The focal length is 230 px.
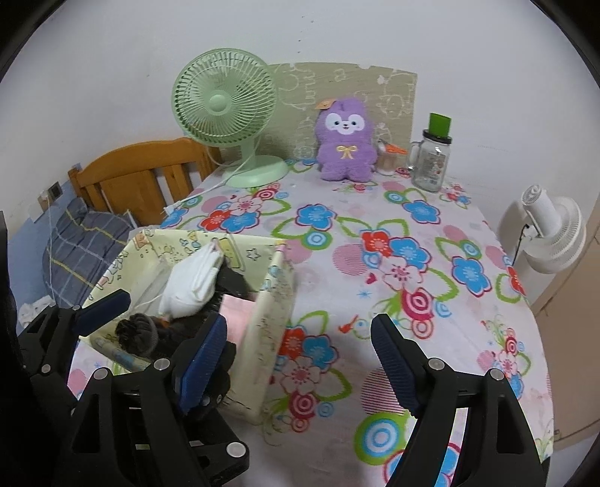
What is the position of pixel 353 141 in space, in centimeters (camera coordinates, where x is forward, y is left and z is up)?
(45.8, -12.2, 25.7)

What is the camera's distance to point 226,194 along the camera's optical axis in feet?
1.625

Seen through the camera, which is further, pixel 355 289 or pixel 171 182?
pixel 171 182

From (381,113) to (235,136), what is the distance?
0.379 m

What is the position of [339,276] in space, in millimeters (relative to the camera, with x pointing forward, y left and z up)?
(306, -55, -27)

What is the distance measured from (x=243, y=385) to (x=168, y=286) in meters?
0.151

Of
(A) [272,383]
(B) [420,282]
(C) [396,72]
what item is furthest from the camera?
(C) [396,72]

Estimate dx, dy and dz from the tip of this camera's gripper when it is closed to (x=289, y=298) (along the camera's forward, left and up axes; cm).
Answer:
(11.1, 1.0, -0.7)

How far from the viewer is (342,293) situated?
0.286m

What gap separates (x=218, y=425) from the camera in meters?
0.073

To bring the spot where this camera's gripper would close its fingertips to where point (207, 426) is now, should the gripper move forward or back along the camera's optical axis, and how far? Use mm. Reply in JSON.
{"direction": "back", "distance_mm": 60}

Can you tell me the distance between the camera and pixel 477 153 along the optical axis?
481 millimetres

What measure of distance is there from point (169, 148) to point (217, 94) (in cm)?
39.2

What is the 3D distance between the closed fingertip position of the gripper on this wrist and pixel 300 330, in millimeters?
132

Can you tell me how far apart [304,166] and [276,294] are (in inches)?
18.77

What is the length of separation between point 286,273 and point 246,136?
34.3cm

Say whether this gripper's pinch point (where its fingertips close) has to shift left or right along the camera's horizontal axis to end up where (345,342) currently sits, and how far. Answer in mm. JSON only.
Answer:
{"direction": "right", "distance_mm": 51}

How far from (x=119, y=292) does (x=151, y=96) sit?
0.739 m

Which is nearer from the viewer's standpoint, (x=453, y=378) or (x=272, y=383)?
(x=453, y=378)

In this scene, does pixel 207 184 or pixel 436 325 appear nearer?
pixel 436 325

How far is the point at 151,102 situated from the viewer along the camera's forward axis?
51.4 centimetres

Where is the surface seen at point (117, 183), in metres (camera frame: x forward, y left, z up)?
(0.727, 0.771, 0.312)

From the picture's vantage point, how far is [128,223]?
2.617 ft

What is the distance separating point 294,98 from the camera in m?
0.506

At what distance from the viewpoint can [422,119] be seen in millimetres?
473

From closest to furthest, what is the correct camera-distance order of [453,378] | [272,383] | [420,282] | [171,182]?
[453,378] → [272,383] → [420,282] → [171,182]

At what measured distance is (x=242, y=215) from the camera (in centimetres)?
42.8
